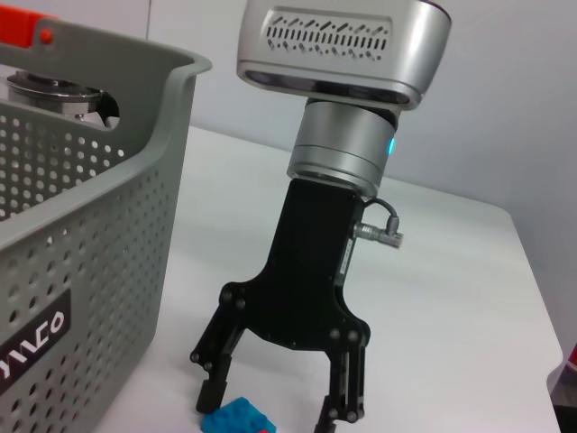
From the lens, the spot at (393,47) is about 10.1 inches away.
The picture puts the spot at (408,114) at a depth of 32.1 inches.
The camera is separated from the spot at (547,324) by 20.6 inches.
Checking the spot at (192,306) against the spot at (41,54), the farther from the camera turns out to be the spot at (192,306).
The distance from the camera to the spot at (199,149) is 31.1 inches.
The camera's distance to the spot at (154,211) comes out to 11.7 inches.
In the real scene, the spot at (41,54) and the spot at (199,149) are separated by 17.0 inches, point to point.
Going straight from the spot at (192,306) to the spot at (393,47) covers 10.1 inches.
